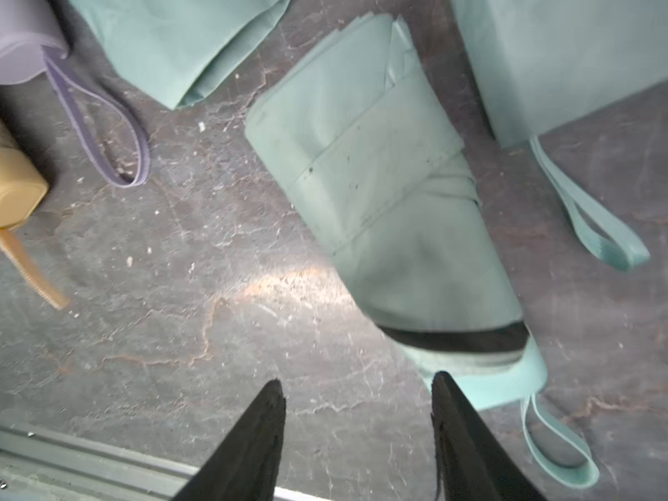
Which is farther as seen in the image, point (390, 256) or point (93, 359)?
point (93, 359)

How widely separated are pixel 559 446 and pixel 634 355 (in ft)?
0.20

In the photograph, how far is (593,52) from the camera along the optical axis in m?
0.07

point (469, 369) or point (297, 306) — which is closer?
point (469, 369)

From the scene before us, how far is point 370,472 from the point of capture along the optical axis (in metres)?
0.19

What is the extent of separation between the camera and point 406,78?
0.09 metres

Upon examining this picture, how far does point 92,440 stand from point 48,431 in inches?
2.04

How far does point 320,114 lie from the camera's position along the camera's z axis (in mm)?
98

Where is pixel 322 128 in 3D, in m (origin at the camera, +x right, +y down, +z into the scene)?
(-0.004, -0.041, 0.100)

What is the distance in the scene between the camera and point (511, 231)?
12.7cm

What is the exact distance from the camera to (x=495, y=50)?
8.7cm

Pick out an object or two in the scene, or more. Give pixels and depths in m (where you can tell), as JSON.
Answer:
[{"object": "pleated rolled umbrella", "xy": [393, 195], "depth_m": 0.103}, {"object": "lilac folded umbrella", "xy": [2, 39]}]

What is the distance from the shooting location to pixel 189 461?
0.771ft

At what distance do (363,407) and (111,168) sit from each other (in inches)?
8.12

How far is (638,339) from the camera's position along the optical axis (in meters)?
0.12

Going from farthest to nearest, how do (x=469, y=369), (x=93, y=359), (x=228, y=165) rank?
(x=93, y=359), (x=228, y=165), (x=469, y=369)

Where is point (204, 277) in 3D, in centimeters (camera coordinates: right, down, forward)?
(-8.0, 1.6, 18.3)

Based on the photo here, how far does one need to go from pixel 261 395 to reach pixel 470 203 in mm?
91
